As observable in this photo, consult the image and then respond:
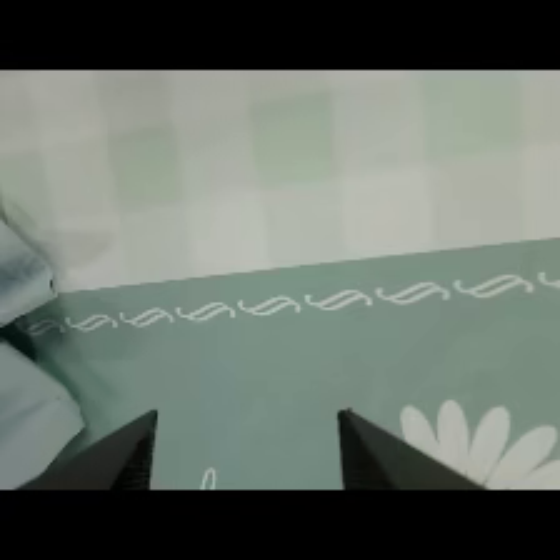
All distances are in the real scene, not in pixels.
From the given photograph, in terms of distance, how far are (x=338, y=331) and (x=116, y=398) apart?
0.447ft

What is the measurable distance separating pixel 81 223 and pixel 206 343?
98 millimetres

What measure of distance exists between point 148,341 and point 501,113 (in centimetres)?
20.7

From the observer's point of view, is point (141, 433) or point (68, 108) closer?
point (141, 433)

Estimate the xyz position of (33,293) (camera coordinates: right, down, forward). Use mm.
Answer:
(-123, -10, 337)

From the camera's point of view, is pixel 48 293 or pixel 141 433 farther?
pixel 48 293

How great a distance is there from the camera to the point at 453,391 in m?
0.274

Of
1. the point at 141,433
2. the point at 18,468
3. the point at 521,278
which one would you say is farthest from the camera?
the point at 18,468

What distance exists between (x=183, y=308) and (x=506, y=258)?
6.34 inches

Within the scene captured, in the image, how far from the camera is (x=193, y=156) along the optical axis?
0.970 ft

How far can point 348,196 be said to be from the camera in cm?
27.5

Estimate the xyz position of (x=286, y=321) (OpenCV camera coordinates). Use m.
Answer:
(0.022, 0.005, 0.294)

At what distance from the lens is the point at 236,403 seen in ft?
1.017

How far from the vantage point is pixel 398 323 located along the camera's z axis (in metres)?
0.277

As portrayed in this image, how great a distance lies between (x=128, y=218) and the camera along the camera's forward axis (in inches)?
12.30

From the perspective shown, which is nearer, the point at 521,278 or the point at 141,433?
the point at 141,433

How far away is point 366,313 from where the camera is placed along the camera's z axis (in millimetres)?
281

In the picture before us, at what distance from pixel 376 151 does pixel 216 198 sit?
83 mm

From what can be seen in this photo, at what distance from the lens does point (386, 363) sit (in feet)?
0.924

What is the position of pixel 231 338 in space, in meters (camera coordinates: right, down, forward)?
(-0.006, 0.014, 0.305)

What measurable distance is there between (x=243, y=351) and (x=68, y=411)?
119 millimetres

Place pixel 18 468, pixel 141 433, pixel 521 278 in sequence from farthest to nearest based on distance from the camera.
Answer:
pixel 18 468 → pixel 521 278 → pixel 141 433

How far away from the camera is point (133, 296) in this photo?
12.57 inches
